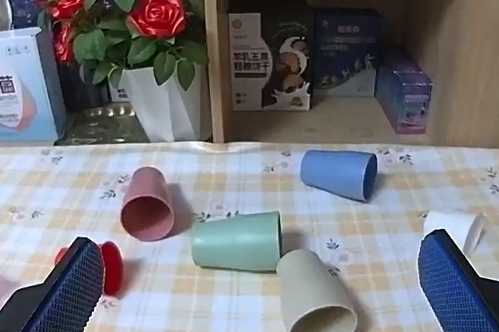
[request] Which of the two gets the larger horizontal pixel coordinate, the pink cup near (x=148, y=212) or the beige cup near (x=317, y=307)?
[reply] the beige cup
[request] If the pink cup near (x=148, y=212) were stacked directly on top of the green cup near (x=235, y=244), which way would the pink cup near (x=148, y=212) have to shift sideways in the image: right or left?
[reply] right
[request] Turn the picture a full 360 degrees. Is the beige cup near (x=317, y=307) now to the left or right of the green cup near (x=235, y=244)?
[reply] right
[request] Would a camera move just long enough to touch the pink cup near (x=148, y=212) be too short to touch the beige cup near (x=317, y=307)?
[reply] no
